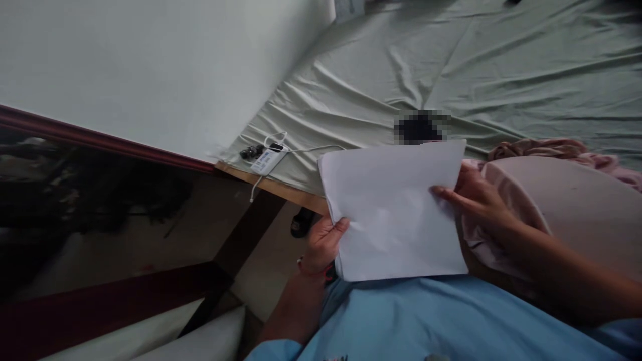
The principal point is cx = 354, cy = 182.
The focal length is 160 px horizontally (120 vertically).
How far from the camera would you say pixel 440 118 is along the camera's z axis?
403mm

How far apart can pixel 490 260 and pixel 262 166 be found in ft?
2.119

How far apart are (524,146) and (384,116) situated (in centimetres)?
33.2

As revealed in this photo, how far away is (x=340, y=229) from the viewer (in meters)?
0.254

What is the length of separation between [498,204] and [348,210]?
8.76 inches

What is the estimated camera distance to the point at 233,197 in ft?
4.479

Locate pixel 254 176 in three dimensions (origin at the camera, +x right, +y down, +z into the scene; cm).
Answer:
(-36.1, -3.0, 56.4)

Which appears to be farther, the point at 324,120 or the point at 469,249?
the point at 324,120

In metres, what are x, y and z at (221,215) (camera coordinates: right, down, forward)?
(-1.163, 0.371, 1.368)

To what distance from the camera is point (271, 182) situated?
0.522 metres

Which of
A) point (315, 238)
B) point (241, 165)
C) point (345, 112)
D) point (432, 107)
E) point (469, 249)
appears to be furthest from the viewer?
point (241, 165)

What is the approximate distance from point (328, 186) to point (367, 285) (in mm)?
277

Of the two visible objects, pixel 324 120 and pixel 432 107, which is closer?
pixel 432 107

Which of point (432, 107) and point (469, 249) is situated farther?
point (432, 107)

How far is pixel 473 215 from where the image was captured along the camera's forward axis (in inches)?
9.30

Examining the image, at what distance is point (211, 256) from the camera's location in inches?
51.09

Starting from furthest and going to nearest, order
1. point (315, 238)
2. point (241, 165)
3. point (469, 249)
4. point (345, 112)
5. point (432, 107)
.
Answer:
point (241, 165)
point (345, 112)
point (432, 107)
point (469, 249)
point (315, 238)

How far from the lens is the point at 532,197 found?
25.2 cm

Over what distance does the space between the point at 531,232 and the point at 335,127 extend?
53.1cm

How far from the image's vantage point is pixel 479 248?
0.273 m

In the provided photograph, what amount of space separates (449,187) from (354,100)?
484 mm

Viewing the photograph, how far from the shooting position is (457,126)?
0.379m

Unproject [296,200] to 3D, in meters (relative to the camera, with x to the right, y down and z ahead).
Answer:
(-0.169, 0.068, 0.458)
